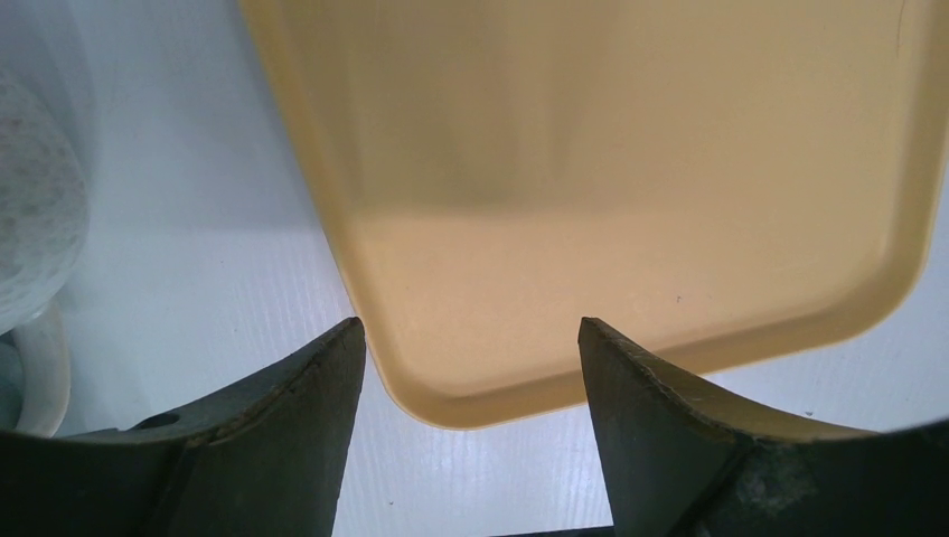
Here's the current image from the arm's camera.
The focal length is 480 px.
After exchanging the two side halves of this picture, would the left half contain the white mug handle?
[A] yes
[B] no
B
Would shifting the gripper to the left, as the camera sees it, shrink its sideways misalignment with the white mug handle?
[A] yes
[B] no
A
